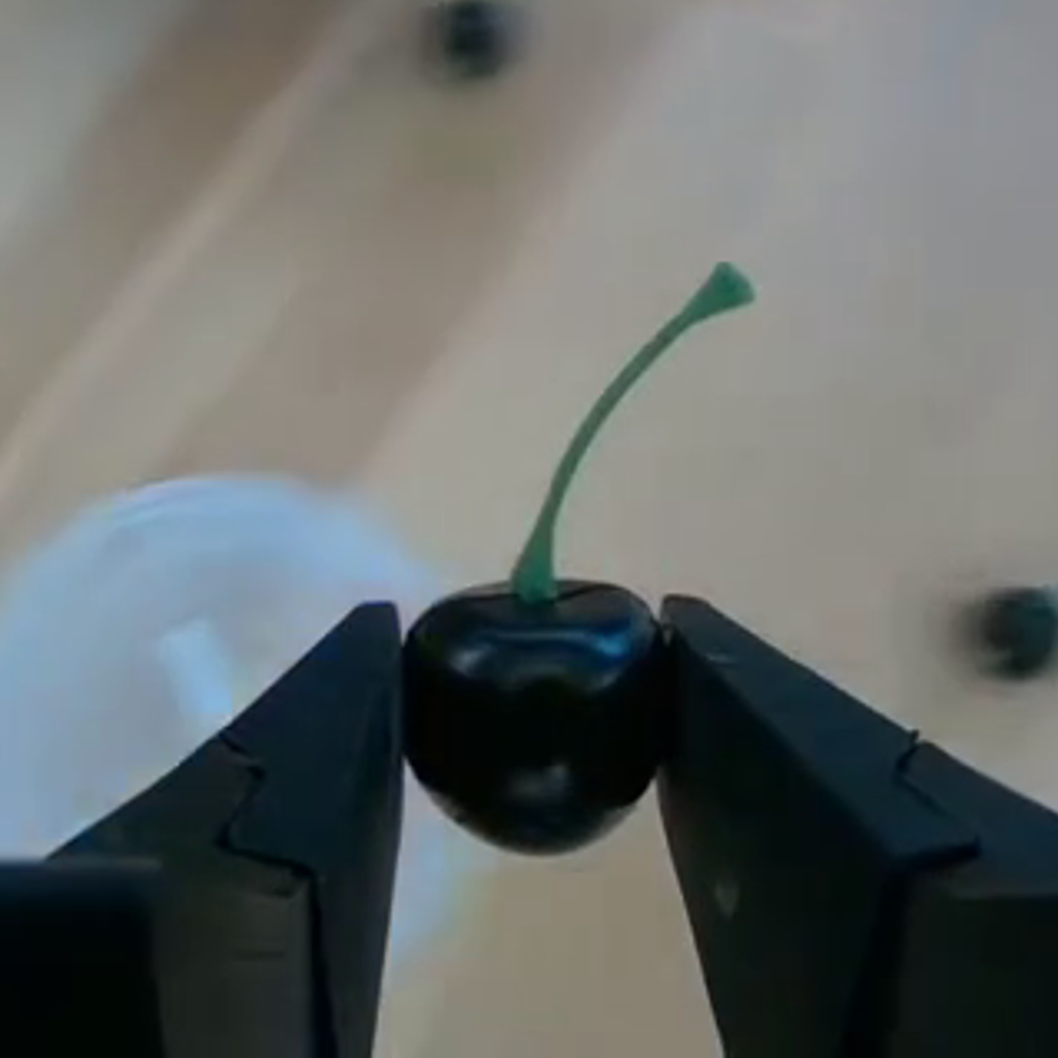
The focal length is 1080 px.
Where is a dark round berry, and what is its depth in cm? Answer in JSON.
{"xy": [1023, 625], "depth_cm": 28.0}
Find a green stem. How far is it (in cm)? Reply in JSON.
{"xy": [542, 588], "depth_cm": 10.0}
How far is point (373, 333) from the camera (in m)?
0.317
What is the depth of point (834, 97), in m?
0.328
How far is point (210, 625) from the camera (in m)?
0.222
